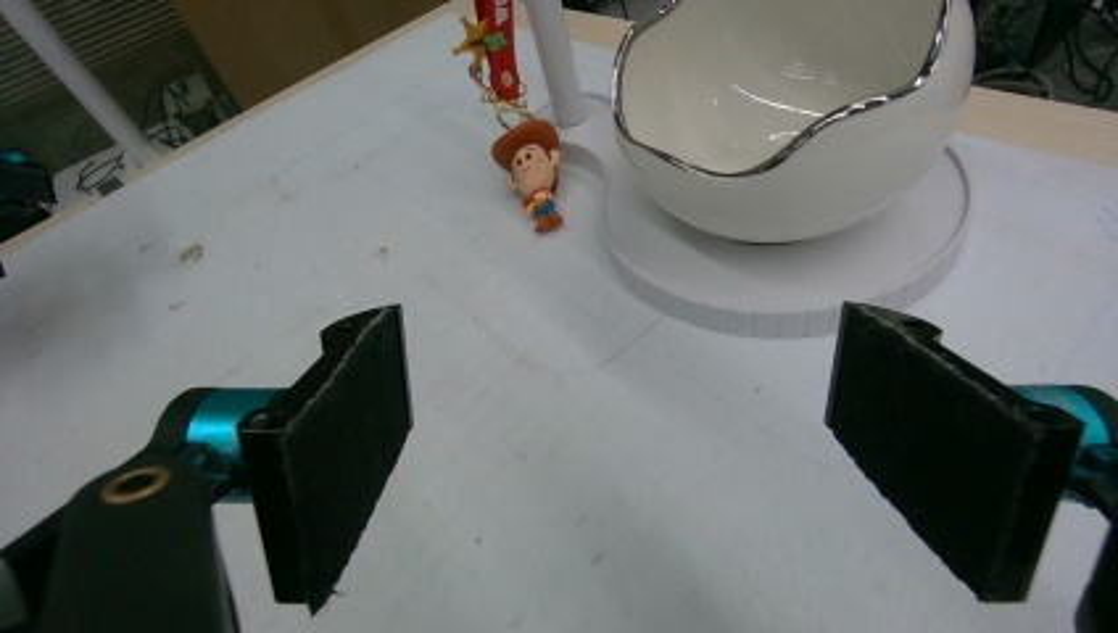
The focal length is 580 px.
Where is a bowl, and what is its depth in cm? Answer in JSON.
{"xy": [789, 98], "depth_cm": 27.3}
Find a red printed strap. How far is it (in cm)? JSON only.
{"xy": [499, 59], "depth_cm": 31.4}
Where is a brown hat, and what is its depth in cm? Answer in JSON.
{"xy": [533, 133], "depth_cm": 32.9}
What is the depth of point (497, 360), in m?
0.26
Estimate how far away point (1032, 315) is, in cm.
21.6
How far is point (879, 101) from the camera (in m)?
0.18
